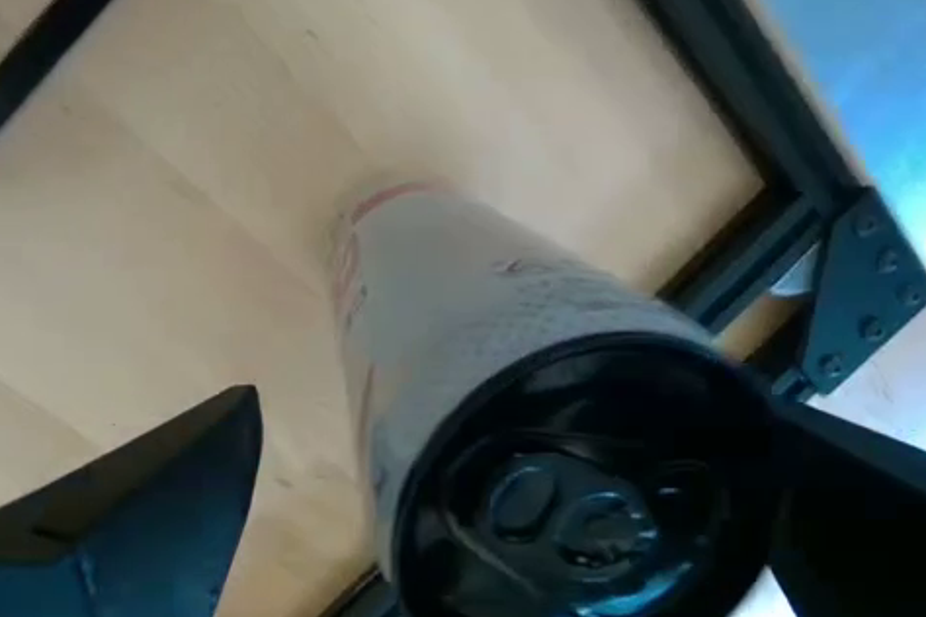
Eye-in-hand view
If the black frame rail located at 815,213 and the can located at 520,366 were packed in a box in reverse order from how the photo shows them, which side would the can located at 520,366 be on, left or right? right
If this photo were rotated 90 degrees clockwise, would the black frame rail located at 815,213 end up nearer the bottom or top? bottom
